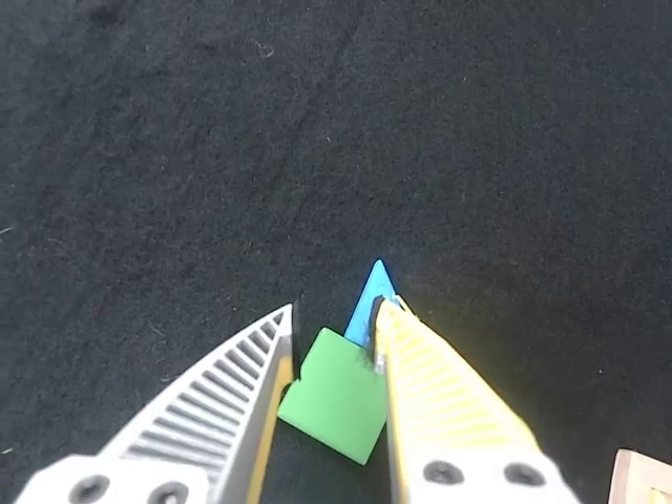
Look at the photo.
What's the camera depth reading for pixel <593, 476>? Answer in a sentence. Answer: From where the picture was taken, pixel <593, 476> is about 18.0 centimeters away.
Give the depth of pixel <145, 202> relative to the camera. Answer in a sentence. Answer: The depth of pixel <145, 202> is 18.8 centimeters.
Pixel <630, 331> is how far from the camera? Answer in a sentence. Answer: Pixel <630, 331> sits 20.0 centimeters from the camera.
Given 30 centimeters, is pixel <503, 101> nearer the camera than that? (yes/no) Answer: Yes
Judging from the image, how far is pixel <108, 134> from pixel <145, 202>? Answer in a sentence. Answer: Measured in 3D, the distance from pixel <108, 134> to pixel <145, 202> is 3.3 centimeters.
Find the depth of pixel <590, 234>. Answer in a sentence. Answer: Seen from the camera, pixel <590, 234> lies at a depth of 21.1 centimeters.
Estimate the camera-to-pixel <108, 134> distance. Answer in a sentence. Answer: The depth of pixel <108, 134> is 19.5 centimeters.
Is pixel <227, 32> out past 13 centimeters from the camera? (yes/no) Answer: Yes
